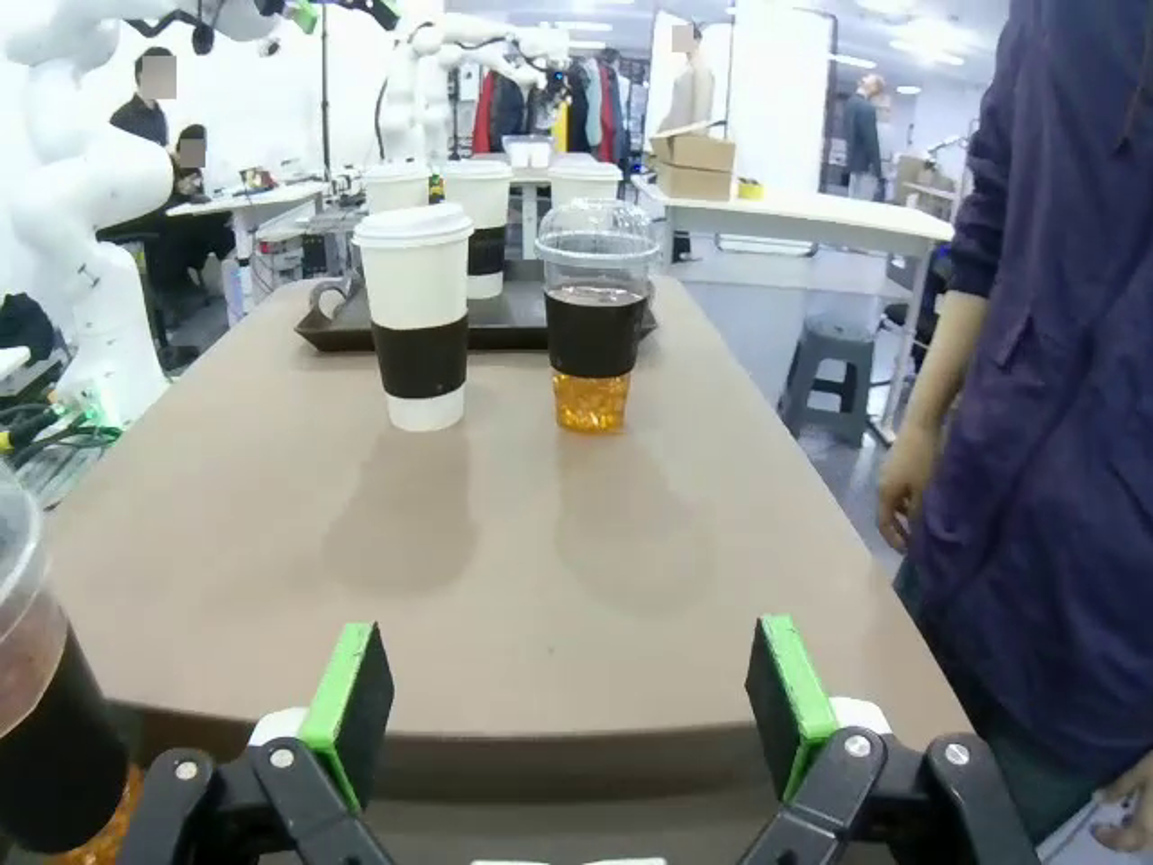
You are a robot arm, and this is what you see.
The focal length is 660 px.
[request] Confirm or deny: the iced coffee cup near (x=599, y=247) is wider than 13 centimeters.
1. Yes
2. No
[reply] 2. No
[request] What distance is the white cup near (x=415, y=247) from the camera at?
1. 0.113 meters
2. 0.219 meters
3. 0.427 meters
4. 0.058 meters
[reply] 3. 0.427 meters
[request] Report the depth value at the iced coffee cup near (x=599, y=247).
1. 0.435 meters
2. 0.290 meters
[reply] 1. 0.435 meters
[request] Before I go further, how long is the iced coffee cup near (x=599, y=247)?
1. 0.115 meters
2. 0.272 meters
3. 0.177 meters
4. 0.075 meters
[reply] 3. 0.177 meters
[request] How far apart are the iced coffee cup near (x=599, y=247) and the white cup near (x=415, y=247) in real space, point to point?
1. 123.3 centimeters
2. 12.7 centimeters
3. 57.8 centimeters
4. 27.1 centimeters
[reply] 2. 12.7 centimeters
